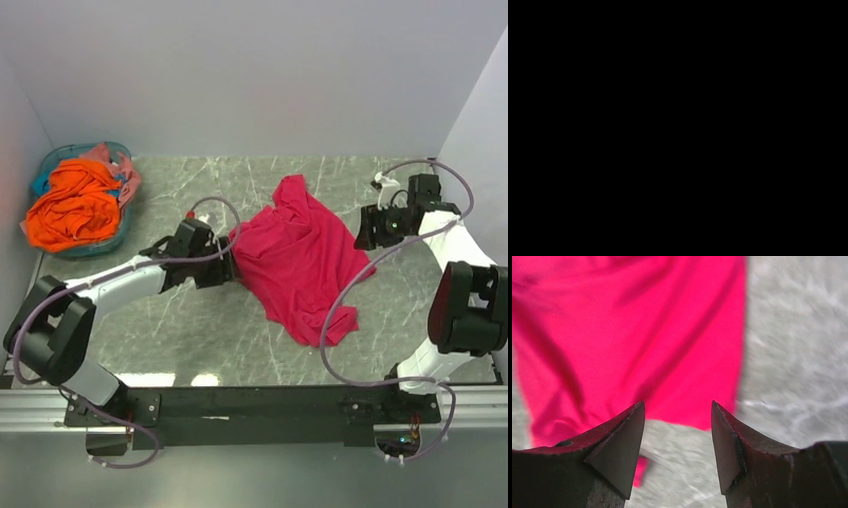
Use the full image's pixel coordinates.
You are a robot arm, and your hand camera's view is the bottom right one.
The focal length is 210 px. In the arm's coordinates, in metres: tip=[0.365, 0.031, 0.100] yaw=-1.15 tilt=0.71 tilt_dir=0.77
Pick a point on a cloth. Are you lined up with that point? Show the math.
Cloth: at (633, 334)
Where the gripper would land if lowered straight down: (701, 382)
Gap right in the image ≈ -0.081 m
Gap up in the image ≈ 0.051 m
Image right, in the arm's axes = (cos(yaw), sin(yaw)) = (cos(-1.15), sin(-1.15)) = (0.408, -0.913)
Image up, in the arm's axes = (-sin(yaw), cos(yaw)) = (0.913, 0.408)
Move = gap right × image right + gap up × image up = -0.081 × (0.408, -0.913) + 0.051 × (0.913, 0.408) = (0.014, 0.095) m
Target = tip + move = (0.365, 0.031) + (0.014, 0.095) = (0.379, 0.126) m
Distance to move = √(0.014² + 0.095²) = 0.096 m
Lined up (within 0.02 m)? 0.096 ≥ 0.02, so no
